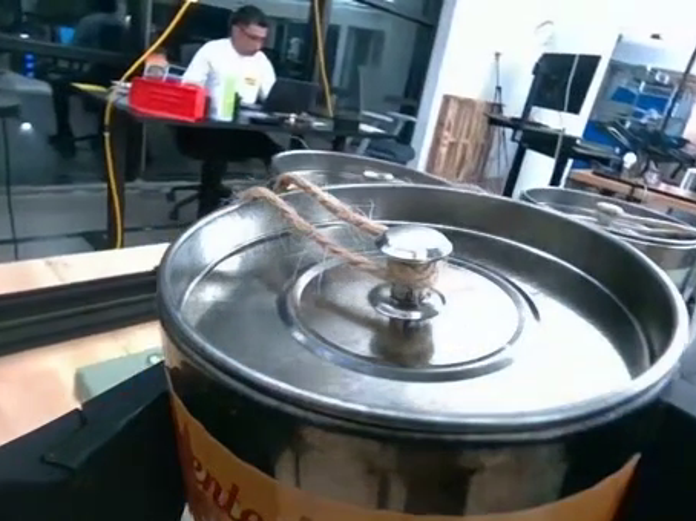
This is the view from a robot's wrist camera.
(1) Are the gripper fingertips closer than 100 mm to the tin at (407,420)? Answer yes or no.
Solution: yes
